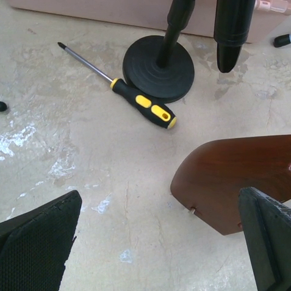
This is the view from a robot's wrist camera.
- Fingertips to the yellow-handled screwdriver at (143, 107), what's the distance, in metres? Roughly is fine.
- Approximately 0.23 m.
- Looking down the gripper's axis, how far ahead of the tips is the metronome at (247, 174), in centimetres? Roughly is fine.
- Approximately 6 cm.
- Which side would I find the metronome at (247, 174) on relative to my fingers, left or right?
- Right.
